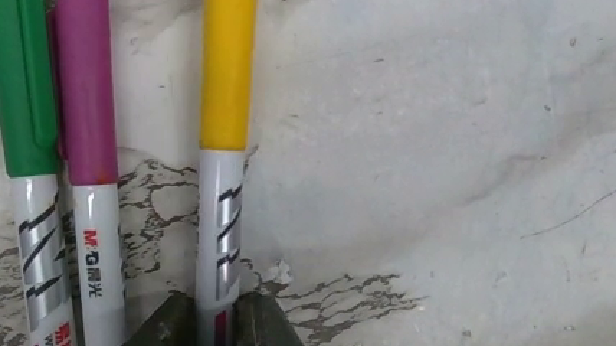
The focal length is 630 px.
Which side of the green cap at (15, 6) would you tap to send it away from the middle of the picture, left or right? right
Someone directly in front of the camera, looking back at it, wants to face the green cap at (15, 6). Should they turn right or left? right
